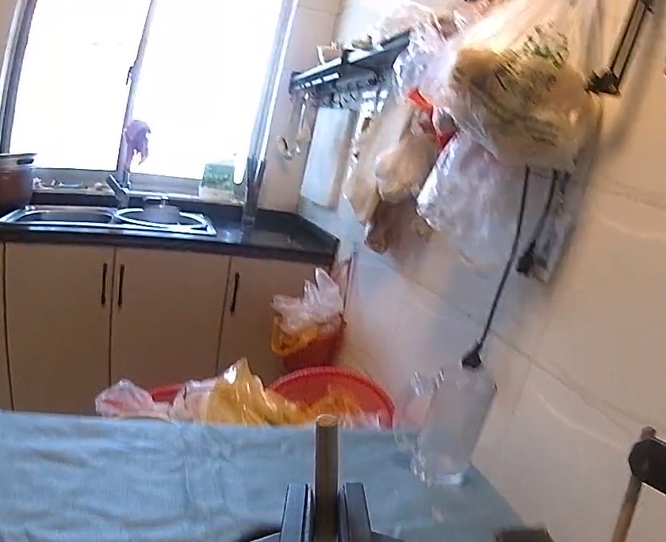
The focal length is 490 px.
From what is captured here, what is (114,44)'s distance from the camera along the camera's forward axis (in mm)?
1779

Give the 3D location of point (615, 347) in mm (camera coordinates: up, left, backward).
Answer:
(-89, -396, -597)

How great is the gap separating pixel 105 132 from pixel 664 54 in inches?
77.03

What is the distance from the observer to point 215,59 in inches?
75.92

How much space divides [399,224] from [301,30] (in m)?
1.209

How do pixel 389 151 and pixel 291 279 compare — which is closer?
pixel 389 151

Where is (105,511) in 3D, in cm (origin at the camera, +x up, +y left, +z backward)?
(-23.8, 23.9, -41.9)

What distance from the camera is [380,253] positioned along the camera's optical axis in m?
1.257

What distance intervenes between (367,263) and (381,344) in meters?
0.256

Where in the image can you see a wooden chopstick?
[327,455]

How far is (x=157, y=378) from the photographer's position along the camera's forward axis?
1.541 meters

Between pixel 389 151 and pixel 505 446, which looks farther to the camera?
pixel 389 151

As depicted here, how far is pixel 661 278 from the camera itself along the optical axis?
1.771 ft

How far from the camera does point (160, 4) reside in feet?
5.850

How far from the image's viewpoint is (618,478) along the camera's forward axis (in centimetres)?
53.9

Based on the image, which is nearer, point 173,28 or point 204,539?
point 204,539

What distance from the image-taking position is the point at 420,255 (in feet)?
3.700

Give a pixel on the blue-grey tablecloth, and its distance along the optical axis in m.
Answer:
(93, 518), 0.404 m

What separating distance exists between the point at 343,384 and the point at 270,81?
1418 millimetres
